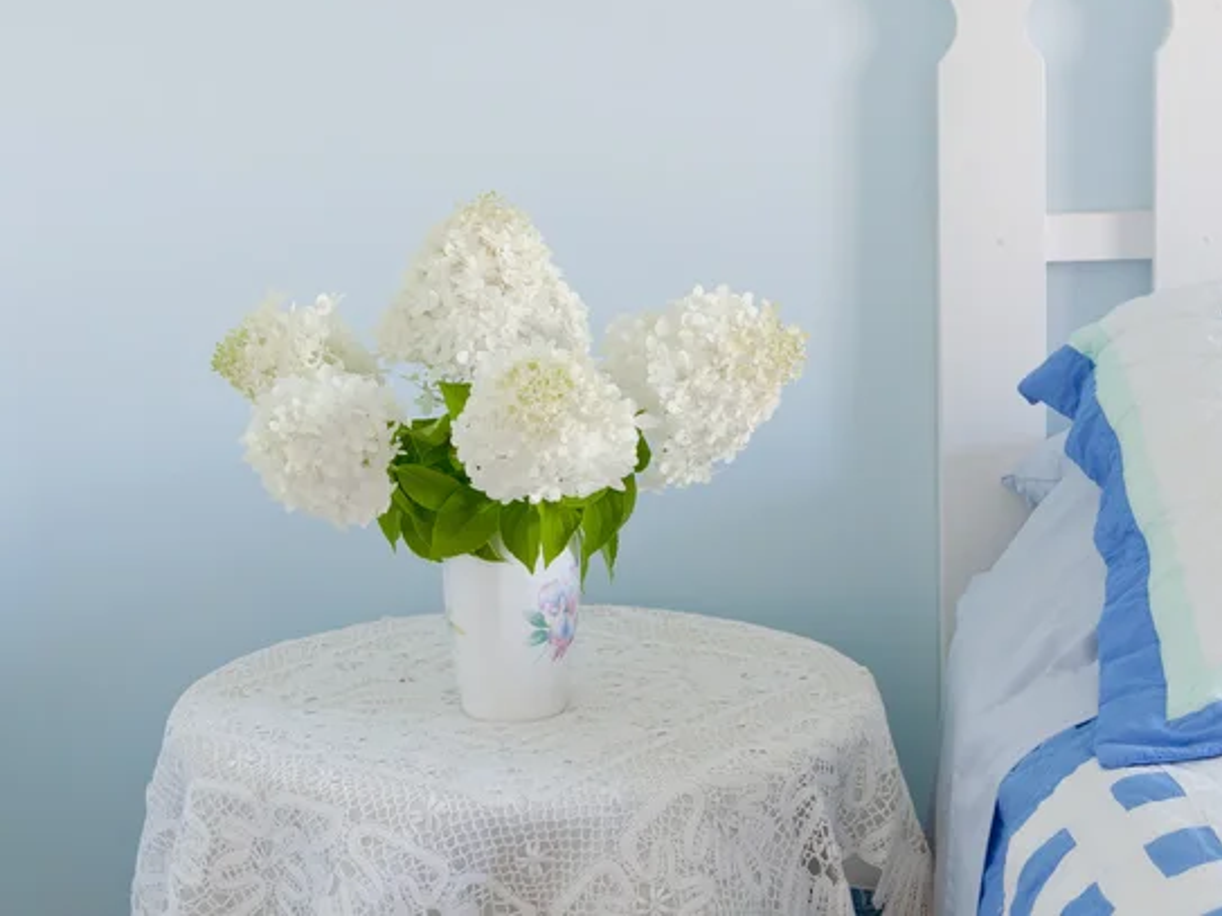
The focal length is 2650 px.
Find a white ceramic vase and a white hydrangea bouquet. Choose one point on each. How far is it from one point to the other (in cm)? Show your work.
White ceramic vase: pixel (511, 635), depth ≈ 217.5 cm
White hydrangea bouquet: pixel (500, 410), depth ≈ 199.7 cm
Offset in the image plane ≈ 18.8 cm
Depth offset = 217.5 - 199.7 = 17.8 cm
Straight-line distance = √(offset in the image plane² + depth offset²) = √(18.8² + 17.8²) = 25.9 cm
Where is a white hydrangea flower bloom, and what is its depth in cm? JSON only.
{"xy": [480, 295], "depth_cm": 210.6}
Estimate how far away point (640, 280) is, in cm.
264.7
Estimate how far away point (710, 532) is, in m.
2.67
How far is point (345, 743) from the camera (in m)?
2.14
